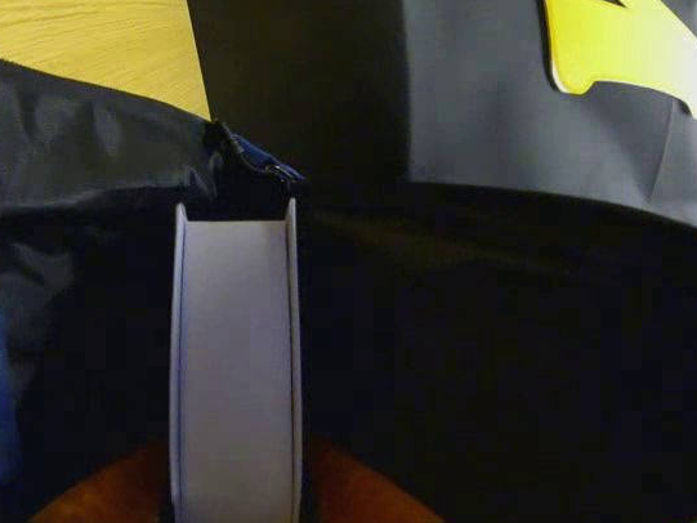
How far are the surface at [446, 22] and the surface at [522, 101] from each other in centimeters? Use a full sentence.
The surface at [446, 22] and the surface at [522, 101] are 11.1 cm apart.
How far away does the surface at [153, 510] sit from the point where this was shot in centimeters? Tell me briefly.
The surface at [153, 510] is at a depth of 7.8 cm.
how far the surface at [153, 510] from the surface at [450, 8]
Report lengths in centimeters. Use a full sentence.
The segment joining the surface at [153, 510] and the surface at [450, 8] has a length of 40.2 cm.
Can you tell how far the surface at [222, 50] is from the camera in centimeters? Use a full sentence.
The camera sees the surface at [222, 50] at a depth of 29.1 cm.
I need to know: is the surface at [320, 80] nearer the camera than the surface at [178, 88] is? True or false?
false
